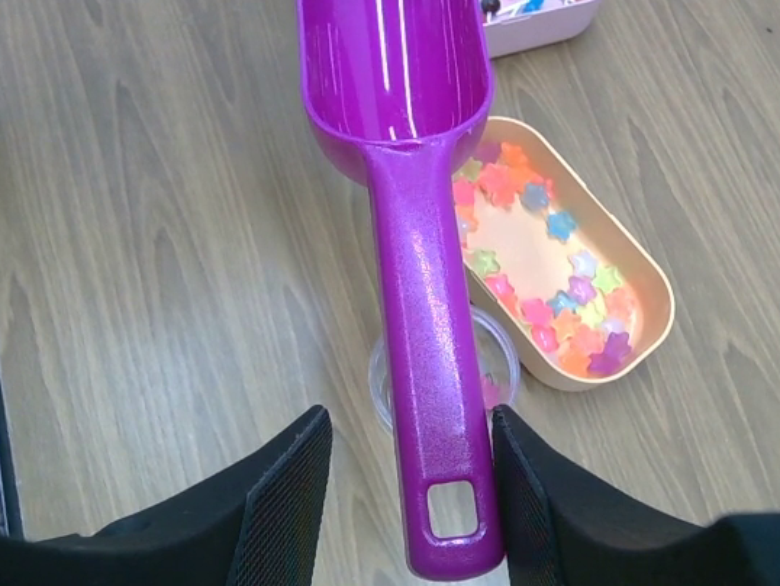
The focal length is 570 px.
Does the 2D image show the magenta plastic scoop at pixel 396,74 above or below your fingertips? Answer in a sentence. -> In the 2D image, the magenta plastic scoop at pixel 396,74 is above the fingertips.
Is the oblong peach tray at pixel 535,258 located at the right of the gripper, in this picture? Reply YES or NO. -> YES
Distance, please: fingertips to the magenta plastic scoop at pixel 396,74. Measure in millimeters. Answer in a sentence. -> From the fingertips, the distance to the magenta plastic scoop at pixel 396,74 comes to 117 mm.
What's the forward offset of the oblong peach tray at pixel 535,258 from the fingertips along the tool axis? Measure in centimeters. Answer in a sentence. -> Moving straight along its axis, the tool tip reaches the level of the oblong peach tray at pixel 535,258 after 21.9 cm.
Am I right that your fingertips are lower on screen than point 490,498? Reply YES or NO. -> NO.
